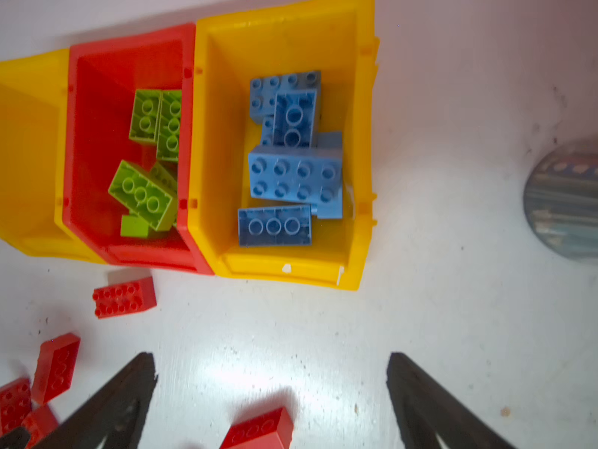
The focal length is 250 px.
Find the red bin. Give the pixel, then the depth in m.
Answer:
(98, 96), 0.208 m

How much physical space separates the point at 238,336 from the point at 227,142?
0.573ft

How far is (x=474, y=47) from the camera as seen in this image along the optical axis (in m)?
0.22

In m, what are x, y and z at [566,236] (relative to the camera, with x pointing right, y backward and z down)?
(0.175, -0.192, 0.007)

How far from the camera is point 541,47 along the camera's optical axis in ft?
0.71

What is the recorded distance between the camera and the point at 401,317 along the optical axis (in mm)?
227

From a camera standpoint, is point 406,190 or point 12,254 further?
point 12,254

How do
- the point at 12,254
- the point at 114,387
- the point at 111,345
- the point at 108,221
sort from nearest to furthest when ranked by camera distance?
the point at 114,387
the point at 108,221
the point at 111,345
the point at 12,254

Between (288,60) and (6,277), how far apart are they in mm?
447

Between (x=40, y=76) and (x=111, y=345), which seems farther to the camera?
(x=111, y=345)

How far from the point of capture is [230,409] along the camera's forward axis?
0.813 ft

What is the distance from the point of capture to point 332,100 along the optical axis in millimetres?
232

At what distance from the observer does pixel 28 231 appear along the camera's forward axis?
24.6cm

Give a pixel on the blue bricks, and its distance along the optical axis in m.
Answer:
(296, 176), 0.176 m

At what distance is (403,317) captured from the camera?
0.744ft

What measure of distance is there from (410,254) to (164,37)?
25.2 centimetres

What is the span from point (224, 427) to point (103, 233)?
0.712ft

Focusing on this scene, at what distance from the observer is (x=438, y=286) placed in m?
0.22

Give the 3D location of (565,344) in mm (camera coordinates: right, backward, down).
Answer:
(191, -212, 81)
